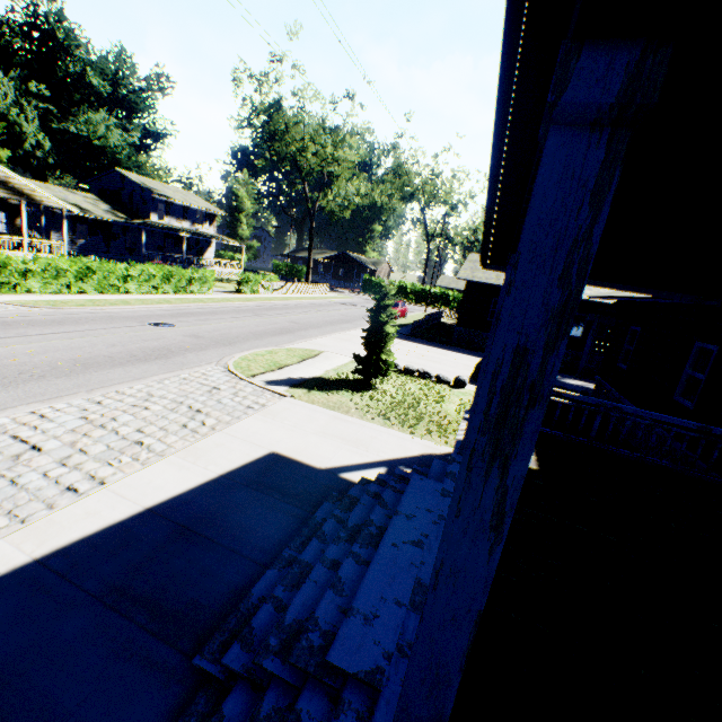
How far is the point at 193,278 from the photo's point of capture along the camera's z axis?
2638 centimetres

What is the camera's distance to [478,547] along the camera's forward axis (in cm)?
120

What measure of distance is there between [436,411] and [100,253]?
40.3 m

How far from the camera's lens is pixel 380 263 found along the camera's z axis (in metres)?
75.4

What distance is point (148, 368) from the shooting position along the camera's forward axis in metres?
10.7

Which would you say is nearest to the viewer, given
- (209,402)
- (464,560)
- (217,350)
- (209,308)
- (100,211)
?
(464,560)

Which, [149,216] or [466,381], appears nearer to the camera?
[466,381]

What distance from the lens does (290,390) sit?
10758mm

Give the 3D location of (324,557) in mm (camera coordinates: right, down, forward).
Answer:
(-415, 2228, 4086)

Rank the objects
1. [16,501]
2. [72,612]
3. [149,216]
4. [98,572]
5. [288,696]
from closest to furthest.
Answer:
[288,696] < [72,612] < [98,572] < [16,501] < [149,216]

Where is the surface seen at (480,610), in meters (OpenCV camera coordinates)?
(0.41, 0.86, 1.24)

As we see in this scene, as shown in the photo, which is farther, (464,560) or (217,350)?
(217,350)

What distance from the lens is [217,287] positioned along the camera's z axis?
113 ft

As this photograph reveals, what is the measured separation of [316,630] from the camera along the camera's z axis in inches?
121

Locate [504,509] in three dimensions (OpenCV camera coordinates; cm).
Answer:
(46, 47, 115)

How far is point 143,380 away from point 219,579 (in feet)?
23.4

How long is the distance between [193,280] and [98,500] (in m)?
24.0

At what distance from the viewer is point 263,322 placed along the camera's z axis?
21078 mm

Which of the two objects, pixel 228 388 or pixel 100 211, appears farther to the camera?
pixel 100 211

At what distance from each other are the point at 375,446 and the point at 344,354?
334 inches

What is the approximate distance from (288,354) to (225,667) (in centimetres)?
1190

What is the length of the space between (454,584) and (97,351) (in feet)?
43.9

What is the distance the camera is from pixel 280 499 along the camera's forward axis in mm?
6027
